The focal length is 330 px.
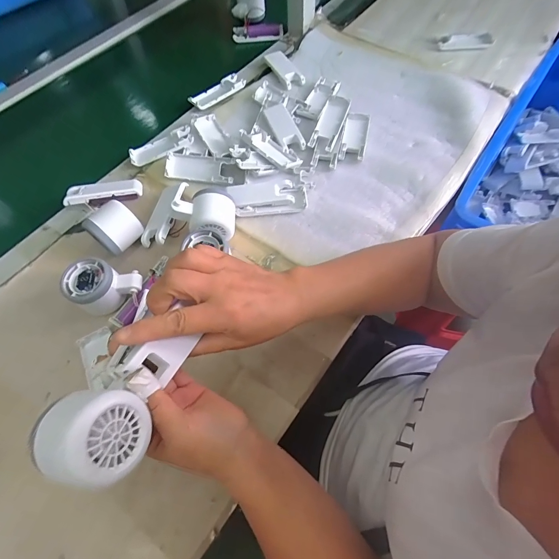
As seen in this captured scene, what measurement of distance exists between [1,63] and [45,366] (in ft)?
2.862

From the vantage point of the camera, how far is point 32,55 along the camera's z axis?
0.869 meters

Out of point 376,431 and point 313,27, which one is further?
point 313,27

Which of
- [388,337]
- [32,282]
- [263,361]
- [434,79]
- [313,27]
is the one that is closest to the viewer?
[263,361]

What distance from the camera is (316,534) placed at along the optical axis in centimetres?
28.6

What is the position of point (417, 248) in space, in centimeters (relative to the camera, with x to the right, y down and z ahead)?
(14.9, -3.3, 36.1)

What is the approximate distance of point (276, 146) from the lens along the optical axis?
523mm

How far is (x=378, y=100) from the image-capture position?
0.584 meters

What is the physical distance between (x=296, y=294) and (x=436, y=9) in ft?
2.708

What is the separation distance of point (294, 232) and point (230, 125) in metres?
0.227

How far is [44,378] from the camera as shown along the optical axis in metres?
0.395

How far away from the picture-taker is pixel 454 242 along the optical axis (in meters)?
0.334

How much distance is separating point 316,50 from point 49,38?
741 millimetres

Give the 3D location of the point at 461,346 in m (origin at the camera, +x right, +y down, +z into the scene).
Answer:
(0.166, 0.061, 0.305)

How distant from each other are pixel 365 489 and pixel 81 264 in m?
0.416

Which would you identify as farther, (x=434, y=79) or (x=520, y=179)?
(x=520, y=179)

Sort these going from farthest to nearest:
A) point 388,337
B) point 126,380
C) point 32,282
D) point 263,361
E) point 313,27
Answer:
point 313,27, point 388,337, point 32,282, point 263,361, point 126,380

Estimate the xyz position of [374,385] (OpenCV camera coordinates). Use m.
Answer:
(0.125, 0.140, 0.439)

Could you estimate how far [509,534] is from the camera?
18.8 centimetres

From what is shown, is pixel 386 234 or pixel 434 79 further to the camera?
pixel 434 79

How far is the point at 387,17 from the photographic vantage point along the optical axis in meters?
0.743

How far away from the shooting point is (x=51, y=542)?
0.316m

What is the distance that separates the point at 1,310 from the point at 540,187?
3.165 ft
